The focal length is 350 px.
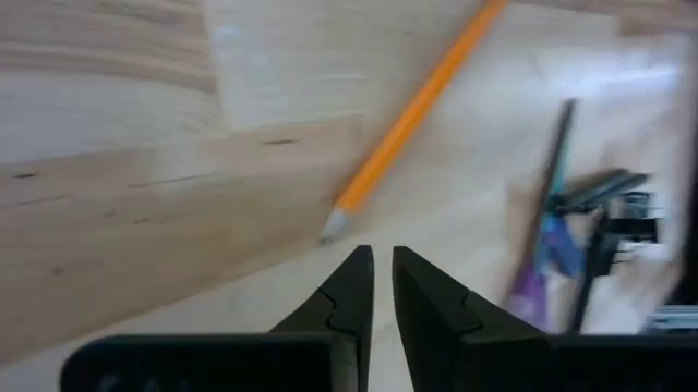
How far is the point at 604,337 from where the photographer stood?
0.120ft

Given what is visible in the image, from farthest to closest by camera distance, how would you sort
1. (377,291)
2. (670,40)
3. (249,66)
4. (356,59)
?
(670,40)
(377,291)
(356,59)
(249,66)

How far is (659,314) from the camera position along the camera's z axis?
421 millimetres

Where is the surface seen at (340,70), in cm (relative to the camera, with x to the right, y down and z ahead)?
(-0.4, -4.4, 11.9)

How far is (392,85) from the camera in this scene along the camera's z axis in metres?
0.133

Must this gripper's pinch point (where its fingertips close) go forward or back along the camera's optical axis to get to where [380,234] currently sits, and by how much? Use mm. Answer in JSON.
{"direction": "forward", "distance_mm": 30}

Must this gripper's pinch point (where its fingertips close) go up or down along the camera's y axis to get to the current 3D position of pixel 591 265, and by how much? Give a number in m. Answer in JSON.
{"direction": "down", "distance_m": 0.030}

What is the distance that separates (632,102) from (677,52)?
115 millimetres

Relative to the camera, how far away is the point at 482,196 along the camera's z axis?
0.177 meters

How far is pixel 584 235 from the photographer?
0.261m

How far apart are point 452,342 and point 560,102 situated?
0.204 metres

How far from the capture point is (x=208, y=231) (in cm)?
10.0

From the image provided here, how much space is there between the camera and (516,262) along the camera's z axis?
207 millimetres

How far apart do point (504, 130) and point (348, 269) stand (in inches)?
5.27

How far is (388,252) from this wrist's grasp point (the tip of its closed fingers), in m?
0.034

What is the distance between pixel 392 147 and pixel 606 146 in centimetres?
22.2

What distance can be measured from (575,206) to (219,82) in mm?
208

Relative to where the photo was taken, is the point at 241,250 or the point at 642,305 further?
the point at 642,305

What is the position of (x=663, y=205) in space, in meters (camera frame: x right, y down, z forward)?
(0.338, 0.007, 0.378)

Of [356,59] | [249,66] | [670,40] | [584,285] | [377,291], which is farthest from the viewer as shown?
[670,40]

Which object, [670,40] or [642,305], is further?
[642,305]

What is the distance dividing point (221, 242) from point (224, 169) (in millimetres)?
21

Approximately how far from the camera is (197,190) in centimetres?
9.7

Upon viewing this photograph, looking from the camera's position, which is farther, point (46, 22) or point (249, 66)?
point (249, 66)

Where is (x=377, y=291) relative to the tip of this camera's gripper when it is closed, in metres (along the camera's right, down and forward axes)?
(0.000, 0.018, 0.033)

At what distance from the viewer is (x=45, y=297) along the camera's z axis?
81 millimetres

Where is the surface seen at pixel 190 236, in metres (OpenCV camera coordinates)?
(-0.045, 0.010, 0.098)
